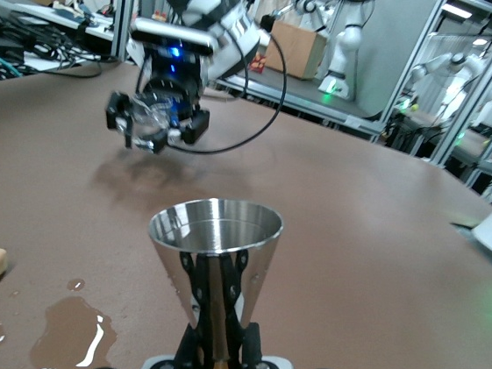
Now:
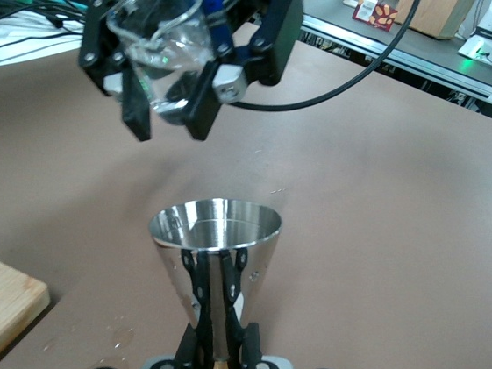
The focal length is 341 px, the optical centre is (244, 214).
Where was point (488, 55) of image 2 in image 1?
[340, 91]
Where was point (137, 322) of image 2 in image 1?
[86, 274]
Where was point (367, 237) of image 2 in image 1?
hidden
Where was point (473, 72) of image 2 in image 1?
[332, 103]
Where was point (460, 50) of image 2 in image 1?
[320, 87]
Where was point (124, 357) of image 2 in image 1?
[81, 295]
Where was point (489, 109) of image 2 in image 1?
[348, 130]
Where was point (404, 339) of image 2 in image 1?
[292, 268]
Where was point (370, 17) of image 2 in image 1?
hidden
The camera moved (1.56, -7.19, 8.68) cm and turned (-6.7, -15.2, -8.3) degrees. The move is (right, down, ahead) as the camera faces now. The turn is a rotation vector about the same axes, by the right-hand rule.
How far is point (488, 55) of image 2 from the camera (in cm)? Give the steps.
Match in image 1: (340, 91)
Lens distortion: small
With the camera's turn undone = (340, 91) rotated by (6.7, 15.2, 8.3) degrees = (481, 49)
Disparity in x = 481 - 488 = -7 px, too small to triangulate
Estimated depth: about 192.4 cm
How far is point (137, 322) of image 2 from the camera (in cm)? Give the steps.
Match in image 1: (86, 274)
Lens distortion: small
With the camera's turn undone = (86, 274) rotated by (6.7, 15.2, 8.3) degrees = (183, 215)
Disparity in y = 215 - 322 = -107 px
Pixels from centre = 215 - 214 = 1 px
Depth = (focal length * move down - pixels from centre * move ahead) / disparity = (341 * (-7.19) - 1 * 8.68) / (-107) = (-2451.79 - 8.68) / (-107) = -2460.47 / (-107) = 23.0 cm
